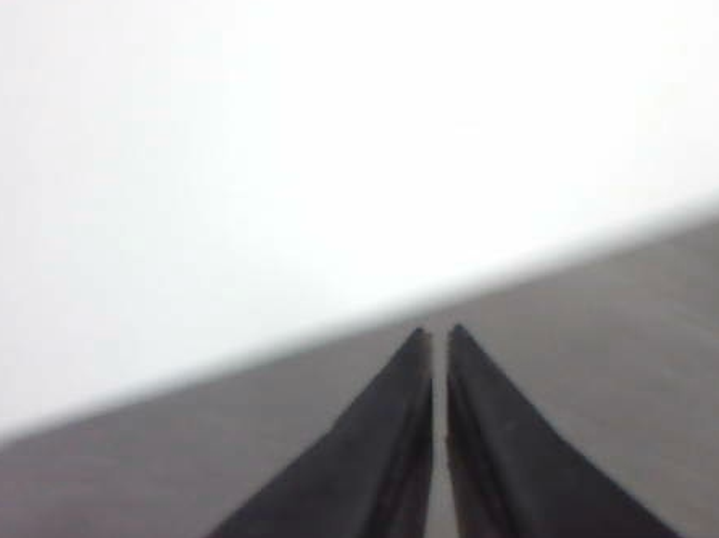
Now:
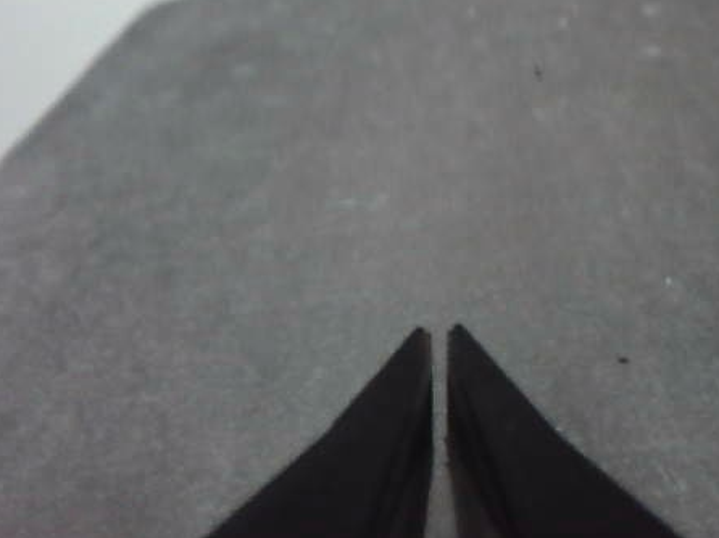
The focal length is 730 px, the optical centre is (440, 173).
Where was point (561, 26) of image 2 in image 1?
hidden
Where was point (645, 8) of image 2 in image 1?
hidden
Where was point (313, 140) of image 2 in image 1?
out of view
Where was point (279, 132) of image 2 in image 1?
out of view
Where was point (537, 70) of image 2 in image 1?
hidden
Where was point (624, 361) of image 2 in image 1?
out of view
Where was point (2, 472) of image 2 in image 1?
out of view
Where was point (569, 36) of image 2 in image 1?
hidden
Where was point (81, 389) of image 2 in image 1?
out of view
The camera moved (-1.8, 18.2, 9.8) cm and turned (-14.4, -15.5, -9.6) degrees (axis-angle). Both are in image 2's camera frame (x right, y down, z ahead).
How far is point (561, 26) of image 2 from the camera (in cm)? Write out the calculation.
Same point in image 1: hidden, so can't triangulate
Depth by eye ≈ 52.8 cm
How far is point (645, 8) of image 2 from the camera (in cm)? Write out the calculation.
Same point in image 1: hidden, so can't triangulate
Depth by eye ≈ 53.5 cm
